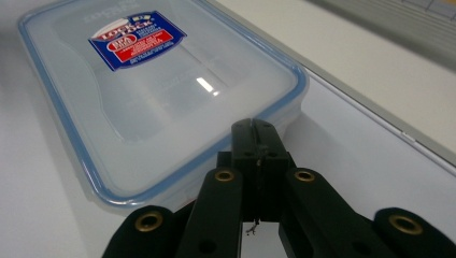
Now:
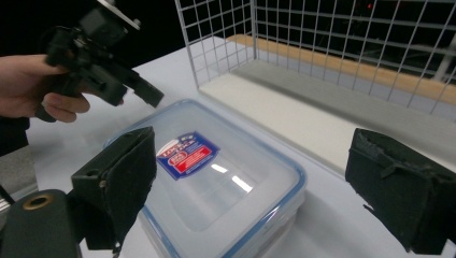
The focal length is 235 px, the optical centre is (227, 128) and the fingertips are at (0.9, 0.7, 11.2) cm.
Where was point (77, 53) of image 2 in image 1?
out of view
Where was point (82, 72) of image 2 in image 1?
out of view
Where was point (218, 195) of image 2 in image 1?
[172, 95]
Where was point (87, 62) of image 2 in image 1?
out of view
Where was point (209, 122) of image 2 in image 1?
[177, 1]
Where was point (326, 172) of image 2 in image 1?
[328, 91]
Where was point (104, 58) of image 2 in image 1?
out of view
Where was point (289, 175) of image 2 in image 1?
[282, 77]
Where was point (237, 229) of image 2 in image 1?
[191, 144]
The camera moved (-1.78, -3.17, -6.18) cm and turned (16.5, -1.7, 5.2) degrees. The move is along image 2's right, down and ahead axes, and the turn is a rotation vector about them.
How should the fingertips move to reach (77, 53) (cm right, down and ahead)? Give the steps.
Match in image 1: out of view, so can't triangulate
Depth by eye ~ 25.8 cm
Right of the camera ~ -16.6 cm
Down from the camera ~ -8.4 cm
Offset = (right, down, depth) - fingertips = (-16.6, -8.4, 25.8) - (0.9, 0.7, 11.2) = (-17.5, -9.1, 14.6) cm
Would the fingertips close on that exact spot? no
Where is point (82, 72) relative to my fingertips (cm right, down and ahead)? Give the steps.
Match in image 1: out of view, so can't triangulate
Depth by eye ~ 23.9 cm
Right of the camera ~ -15.0 cm
Down from the camera ~ -5.8 cm
Offset = (right, down, depth) - fingertips = (-15.0, -5.8, 23.9) - (0.9, 0.7, 11.2) = (-15.9, -6.5, 12.7) cm
Would the fingertips close on that exact spot? no
